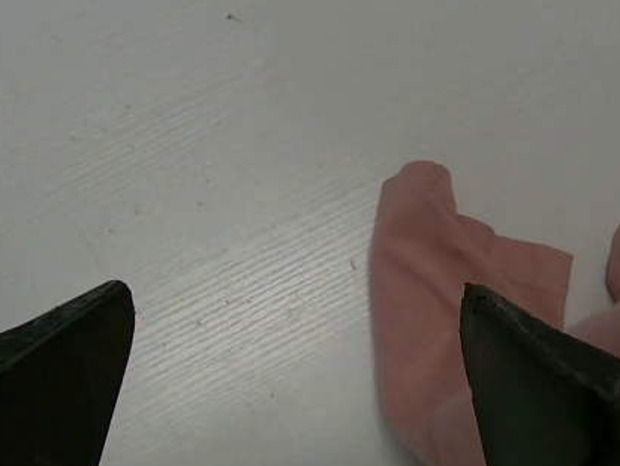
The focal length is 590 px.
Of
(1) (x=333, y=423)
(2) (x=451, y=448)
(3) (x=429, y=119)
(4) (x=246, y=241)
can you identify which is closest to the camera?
(2) (x=451, y=448)

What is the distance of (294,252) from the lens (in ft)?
1.10

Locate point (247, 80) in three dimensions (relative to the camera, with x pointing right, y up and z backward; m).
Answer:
(-0.039, 0.095, -0.366)

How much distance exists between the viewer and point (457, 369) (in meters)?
0.31

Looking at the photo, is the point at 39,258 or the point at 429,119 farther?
the point at 429,119

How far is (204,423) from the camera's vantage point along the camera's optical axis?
304mm

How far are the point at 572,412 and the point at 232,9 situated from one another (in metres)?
0.35

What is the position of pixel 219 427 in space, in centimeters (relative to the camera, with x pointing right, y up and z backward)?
(-4.7, -10.0, -30.3)

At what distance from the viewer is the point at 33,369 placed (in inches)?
3.87

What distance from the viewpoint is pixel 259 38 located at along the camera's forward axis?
14.79 inches

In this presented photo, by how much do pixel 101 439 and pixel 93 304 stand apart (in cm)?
3.0

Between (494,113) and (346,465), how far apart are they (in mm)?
229

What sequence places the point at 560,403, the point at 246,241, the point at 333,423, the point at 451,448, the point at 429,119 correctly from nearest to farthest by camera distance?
the point at 560,403, the point at 451,448, the point at 333,423, the point at 246,241, the point at 429,119

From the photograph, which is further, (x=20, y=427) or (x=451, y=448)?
(x=451, y=448)

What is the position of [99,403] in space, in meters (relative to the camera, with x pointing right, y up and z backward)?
(-0.045, -0.037, -0.127)

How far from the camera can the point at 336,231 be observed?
13.37 inches

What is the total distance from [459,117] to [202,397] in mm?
226

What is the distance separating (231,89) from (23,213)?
14.1 centimetres

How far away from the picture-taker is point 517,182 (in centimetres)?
35.8

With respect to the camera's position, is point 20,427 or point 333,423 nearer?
point 20,427

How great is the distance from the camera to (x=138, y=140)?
13.73 inches

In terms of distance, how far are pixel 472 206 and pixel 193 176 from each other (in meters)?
0.17

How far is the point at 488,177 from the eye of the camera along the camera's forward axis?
357 millimetres
